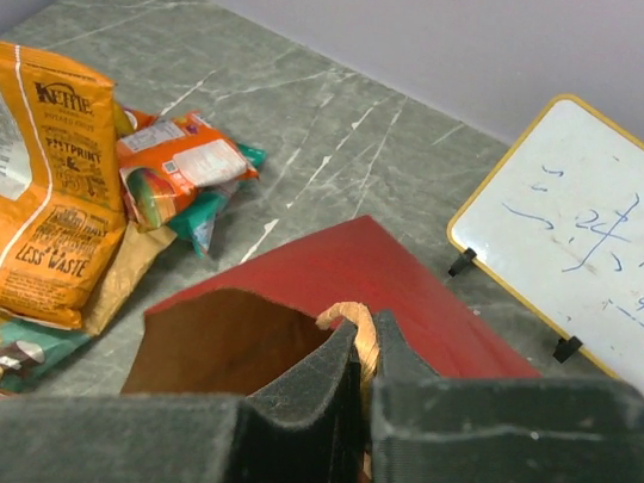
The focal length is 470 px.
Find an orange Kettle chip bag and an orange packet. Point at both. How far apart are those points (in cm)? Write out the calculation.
Orange Kettle chip bag: at (62, 209), depth ~ 49.3 cm
Orange packet: at (179, 156), depth ~ 50.0 cm
Gap across the image ~ 13.5 cm
Depth gap = 50.0 - 49.3 = 0.7 cm
Total distance = sqrt(gap across the image**2 + depth gap**2) = sqrt(13.5**2 + 0.7**2) = 13.5 cm
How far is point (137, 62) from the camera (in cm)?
65.8
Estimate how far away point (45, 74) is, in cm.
41.5
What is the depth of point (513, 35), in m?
0.544
